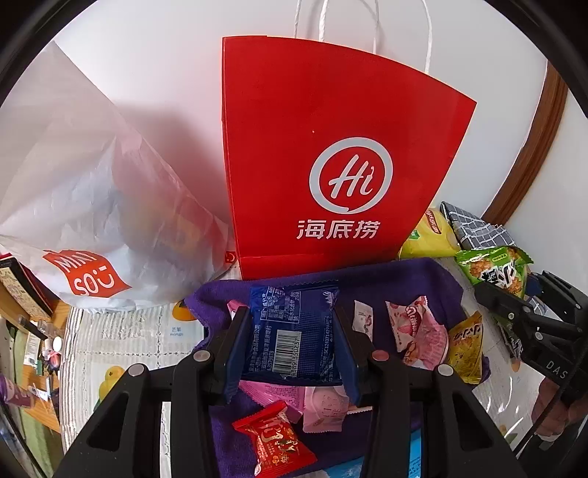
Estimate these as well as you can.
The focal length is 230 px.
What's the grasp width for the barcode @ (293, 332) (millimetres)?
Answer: 12 mm
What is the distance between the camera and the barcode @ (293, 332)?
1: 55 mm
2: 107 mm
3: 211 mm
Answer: 2
